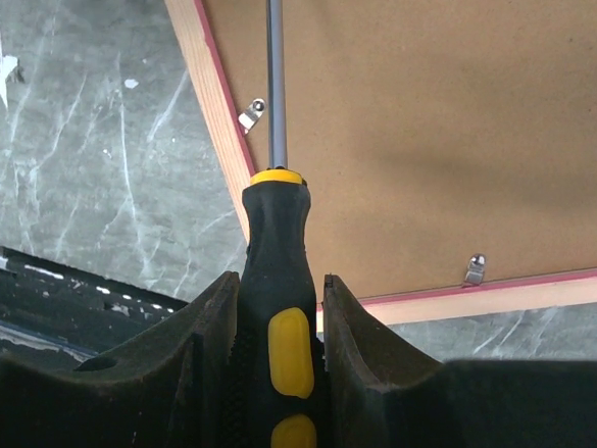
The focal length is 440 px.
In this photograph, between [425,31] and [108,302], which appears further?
[108,302]

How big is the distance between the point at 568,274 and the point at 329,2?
0.578ft

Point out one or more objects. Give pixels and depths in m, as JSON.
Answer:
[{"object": "screwdriver", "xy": [287, 350], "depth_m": 0.109}]

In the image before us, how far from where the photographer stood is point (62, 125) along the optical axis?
0.871 feet

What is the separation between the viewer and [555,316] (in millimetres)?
242

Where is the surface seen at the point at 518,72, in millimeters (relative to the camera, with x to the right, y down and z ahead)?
(96, -66, 192)

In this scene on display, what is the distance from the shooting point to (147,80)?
0.796 ft

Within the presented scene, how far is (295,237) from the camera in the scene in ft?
0.422

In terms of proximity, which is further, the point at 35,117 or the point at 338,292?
the point at 35,117

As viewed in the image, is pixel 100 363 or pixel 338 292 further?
pixel 338 292

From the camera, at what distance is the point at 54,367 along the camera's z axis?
1.122ft

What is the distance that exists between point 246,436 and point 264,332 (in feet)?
0.080

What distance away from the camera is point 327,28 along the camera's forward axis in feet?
0.663

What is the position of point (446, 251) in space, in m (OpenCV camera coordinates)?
(0.077, 0.014, 0.230)

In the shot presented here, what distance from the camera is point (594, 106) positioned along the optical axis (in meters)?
0.191

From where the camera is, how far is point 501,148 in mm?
205

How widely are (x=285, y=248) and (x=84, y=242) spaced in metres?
0.222

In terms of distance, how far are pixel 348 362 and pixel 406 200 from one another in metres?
0.161
